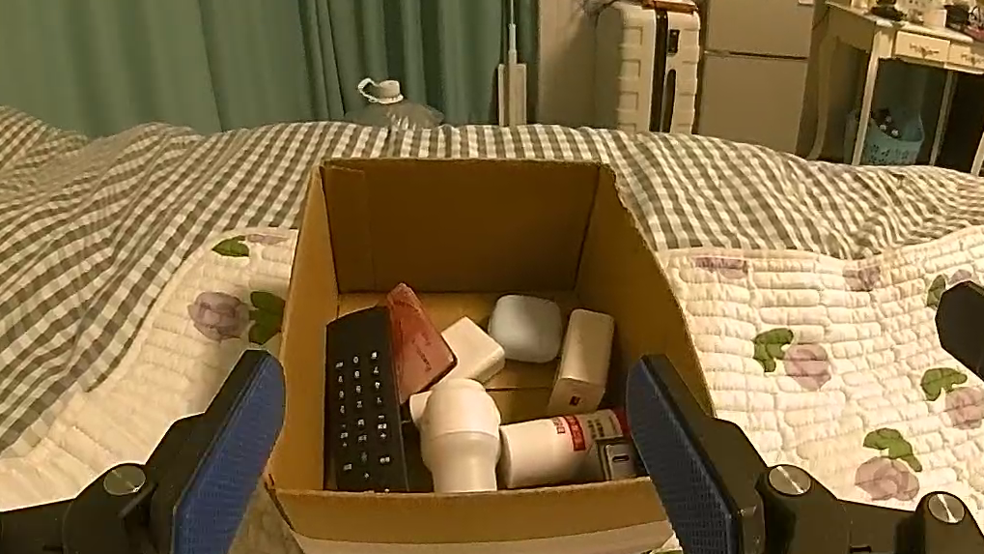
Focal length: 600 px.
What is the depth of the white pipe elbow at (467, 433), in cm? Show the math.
Real size ≈ 4.0 cm
Endpoints: (420, 437), (499, 432)
Size in pixels = √((499 - 420)² + (437 - 432)²) = 79 px
Depth = focal length × real size / size in pixels = 600 × 4.0 / 79 = 30.4 cm
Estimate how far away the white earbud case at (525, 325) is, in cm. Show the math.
Real size ≈ 4.5 cm
Endpoints: (521, 363), (529, 295)
Size in pixels = √((529 - 521)² + (363 - 295)²) = 68 px
Depth = focal length × real size / size in pixels = 600 × 4.5 / 68 = 39.7 cm
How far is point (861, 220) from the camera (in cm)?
49.7
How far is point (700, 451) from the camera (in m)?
0.08
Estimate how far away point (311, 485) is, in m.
0.26
